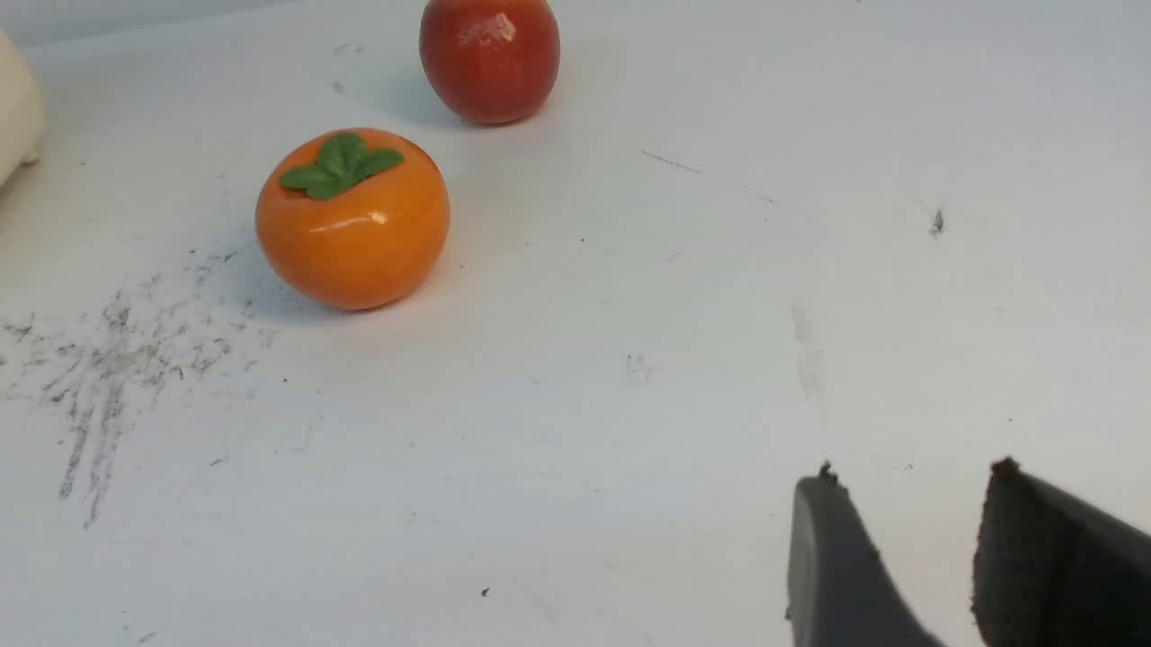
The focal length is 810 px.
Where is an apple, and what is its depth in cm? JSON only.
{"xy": [491, 57], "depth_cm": 44.9}
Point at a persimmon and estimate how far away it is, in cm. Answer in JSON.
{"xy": [353, 219], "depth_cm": 33.5}
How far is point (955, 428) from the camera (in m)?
0.285
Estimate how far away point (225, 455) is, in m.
0.323
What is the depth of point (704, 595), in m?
0.250
